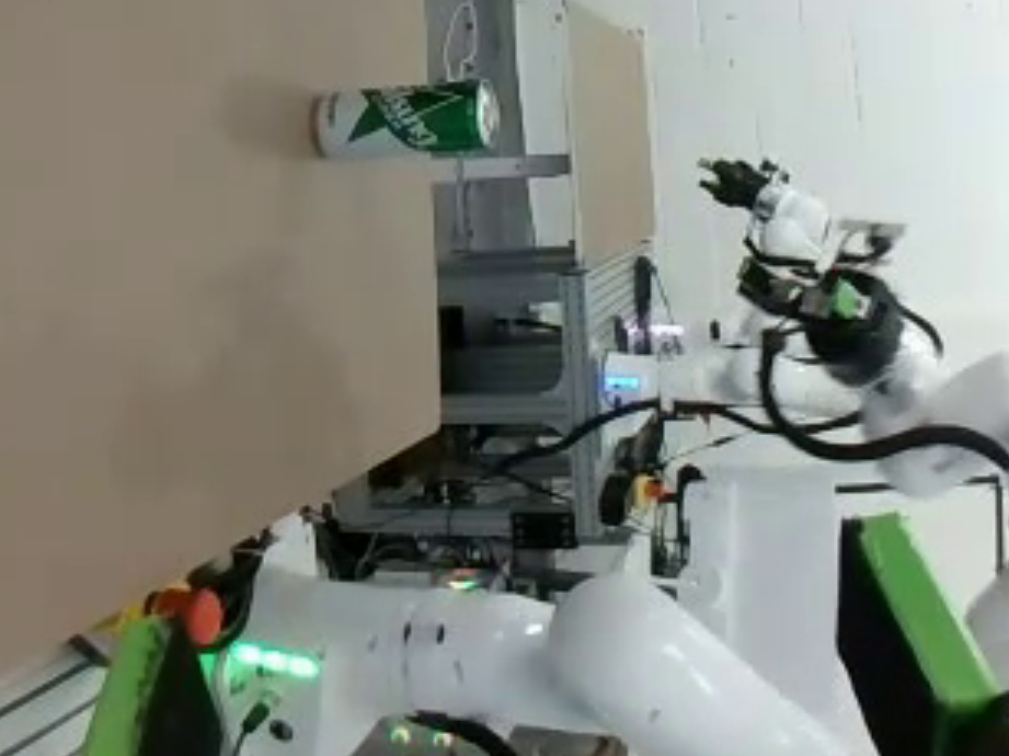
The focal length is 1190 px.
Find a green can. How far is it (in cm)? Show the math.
Location: (425, 119)
Opposite edges: (313, 123), (497, 115)
Span in pixels = sqrt((497 - 313)**2 + (123 - 115)**2) = 184 px
Actual span ~ 14.0 cm
Depth = focal length * actual span / span in pixels = 1190 * 14.0 / 184 = 90.5 cm
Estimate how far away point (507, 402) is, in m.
2.759
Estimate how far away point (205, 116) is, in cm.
73.7
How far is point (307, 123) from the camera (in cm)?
88.4
